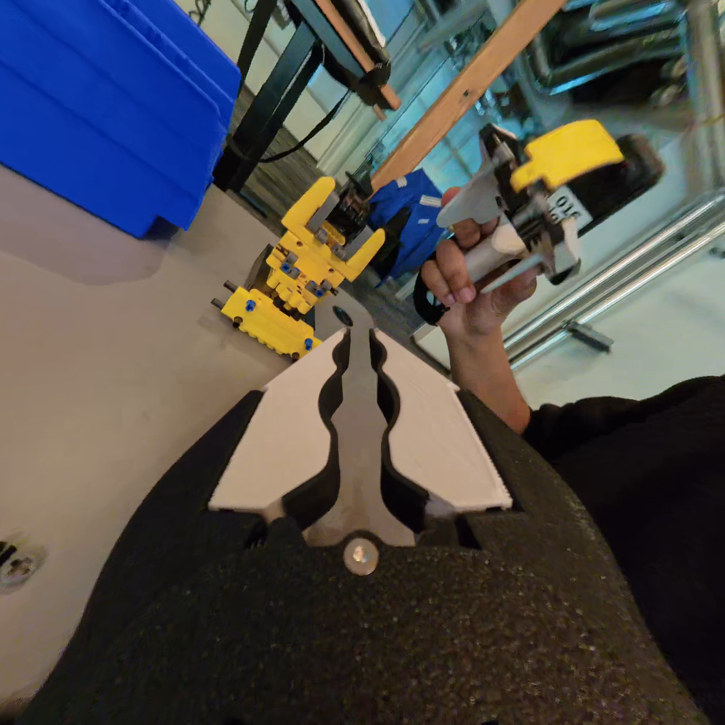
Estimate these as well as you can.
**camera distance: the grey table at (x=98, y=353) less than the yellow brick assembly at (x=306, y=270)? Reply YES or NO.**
YES

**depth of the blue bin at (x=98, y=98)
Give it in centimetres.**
14.8 centimetres

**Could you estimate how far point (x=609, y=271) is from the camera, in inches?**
96.9 inches

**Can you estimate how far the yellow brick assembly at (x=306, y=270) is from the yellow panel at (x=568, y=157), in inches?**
5.9 inches

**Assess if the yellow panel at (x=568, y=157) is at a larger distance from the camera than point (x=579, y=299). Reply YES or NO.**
NO

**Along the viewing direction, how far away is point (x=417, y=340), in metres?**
3.198 metres

